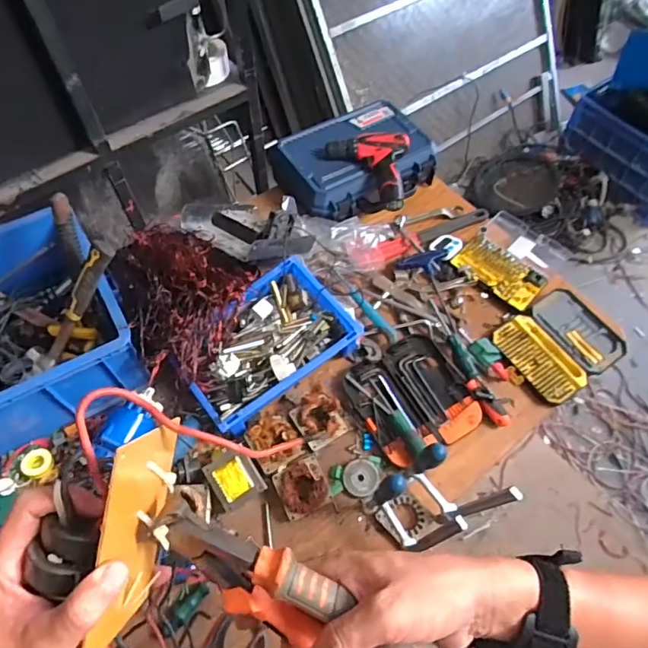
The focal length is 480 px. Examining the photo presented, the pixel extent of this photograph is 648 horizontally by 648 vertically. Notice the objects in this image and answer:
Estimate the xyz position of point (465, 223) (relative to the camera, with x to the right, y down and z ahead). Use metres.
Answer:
(0.345, -0.246, 1.179)

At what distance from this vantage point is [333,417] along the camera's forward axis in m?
0.885

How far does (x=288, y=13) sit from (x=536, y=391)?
5.193 ft

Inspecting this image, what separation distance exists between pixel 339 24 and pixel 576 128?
54.18 inches

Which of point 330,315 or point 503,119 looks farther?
point 503,119

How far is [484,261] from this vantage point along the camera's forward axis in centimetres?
112.2

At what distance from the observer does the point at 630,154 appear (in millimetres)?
2265

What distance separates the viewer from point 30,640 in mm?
243

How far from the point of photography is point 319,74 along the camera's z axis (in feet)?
5.993

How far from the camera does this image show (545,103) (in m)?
2.516

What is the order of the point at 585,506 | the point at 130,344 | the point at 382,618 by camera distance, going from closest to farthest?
the point at 382,618 < the point at 130,344 < the point at 585,506

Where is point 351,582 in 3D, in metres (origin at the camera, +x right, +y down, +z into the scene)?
(0.017, 0.160, 0.298)

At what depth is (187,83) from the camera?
1.063m

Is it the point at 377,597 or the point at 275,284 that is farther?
the point at 275,284

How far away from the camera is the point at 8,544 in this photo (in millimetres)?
268

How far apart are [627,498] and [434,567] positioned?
67.56 inches

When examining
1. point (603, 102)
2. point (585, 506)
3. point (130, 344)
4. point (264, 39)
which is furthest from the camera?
point (603, 102)

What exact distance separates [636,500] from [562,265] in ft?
3.312

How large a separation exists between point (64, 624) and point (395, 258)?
3.098 feet

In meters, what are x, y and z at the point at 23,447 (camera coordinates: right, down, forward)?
(-0.520, 0.214, 0.835)

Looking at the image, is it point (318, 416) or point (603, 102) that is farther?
point (603, 102)

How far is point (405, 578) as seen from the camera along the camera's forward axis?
0.283 m

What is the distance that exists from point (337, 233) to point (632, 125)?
1.917m
